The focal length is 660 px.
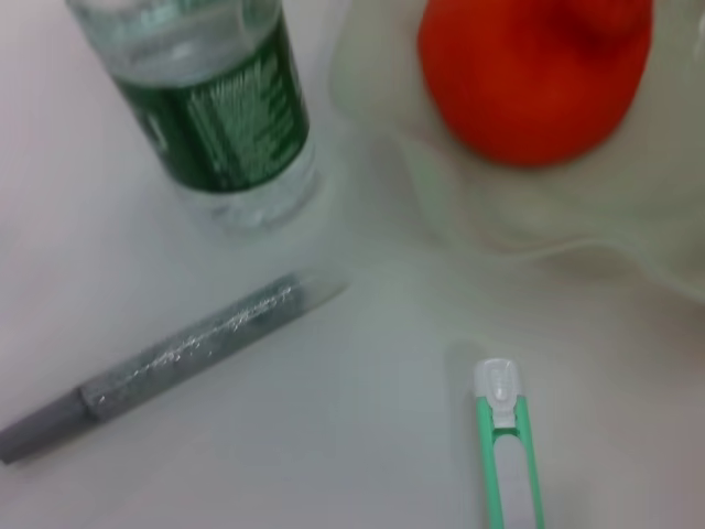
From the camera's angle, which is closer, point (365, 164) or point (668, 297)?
point (668, 297)

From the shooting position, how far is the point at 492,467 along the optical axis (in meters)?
0.193

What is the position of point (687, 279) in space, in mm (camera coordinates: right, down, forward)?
(114, 5, 235)

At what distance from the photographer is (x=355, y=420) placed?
0.223 meters

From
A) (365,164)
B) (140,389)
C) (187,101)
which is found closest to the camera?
(187,101)

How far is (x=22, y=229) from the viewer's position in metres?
0.276

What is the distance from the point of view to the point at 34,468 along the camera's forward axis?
22.6 centimetres

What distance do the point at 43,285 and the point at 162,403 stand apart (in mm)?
74

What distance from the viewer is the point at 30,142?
299 millimetres

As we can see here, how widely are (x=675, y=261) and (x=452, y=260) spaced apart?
0.255 ft

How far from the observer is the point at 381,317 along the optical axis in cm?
24.0

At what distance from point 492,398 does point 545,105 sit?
102 millimetres

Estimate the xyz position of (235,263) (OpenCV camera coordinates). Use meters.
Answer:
(-0.048, -0.001, 0.257)

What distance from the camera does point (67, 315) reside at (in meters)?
0.254

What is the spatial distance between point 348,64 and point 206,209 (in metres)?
0.076

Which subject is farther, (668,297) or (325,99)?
(325,99)

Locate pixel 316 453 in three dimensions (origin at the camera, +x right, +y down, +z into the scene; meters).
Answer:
(-0.014, 0.061, 0.219)

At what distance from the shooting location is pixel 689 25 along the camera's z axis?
282 mm

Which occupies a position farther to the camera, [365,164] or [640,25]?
[365,164]

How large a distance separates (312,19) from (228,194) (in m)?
0.125

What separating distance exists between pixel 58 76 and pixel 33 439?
179mm

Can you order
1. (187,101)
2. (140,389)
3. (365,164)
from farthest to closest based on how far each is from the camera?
(365,164)
(140,389)
(187,101)

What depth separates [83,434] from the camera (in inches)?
9.06
